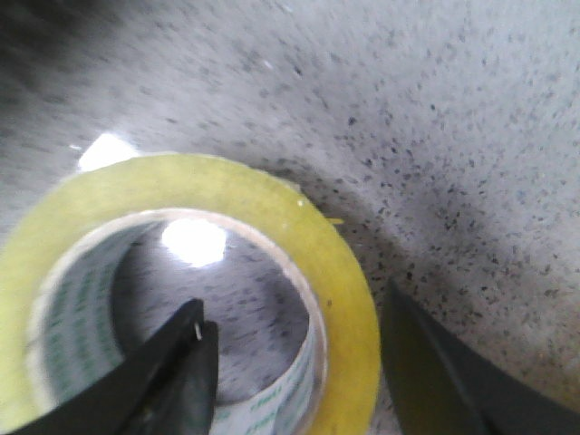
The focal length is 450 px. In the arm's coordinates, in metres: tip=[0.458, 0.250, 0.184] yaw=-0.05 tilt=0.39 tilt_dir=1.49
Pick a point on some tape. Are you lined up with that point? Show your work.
Tape: at (184, 181)
Where the gripper would land: (295, 296)
Gap right in the picture ≈ -0.029 m
Gap up in the picture ≈ 0.040 m
Picture right, in the arm's axes = (cos(yaw), sin(yaw)) = (cos(-0.05), sin(-0.05)) = (0.999, -0.050)
Picture up, in the arm's axes = (-sin(yaw), cos(yaw)) = (0.050, 0.999)
Move = gap right * picture right + gap up * picture up = -0.029 * (0.999, -0.050) + 0.040 * (0.050, 0.999) = (-0.027, 0.041) m
Target = tip + move = (0.458, 0.250) + (-0.027, 0.041) = (0.431, 0.291) m
Length of the move = sqrt((-0.027)^2 + 0.041^2) = 0.049 m
Lined up (within 0.02 m)? 0.049 >= 0.02, so no
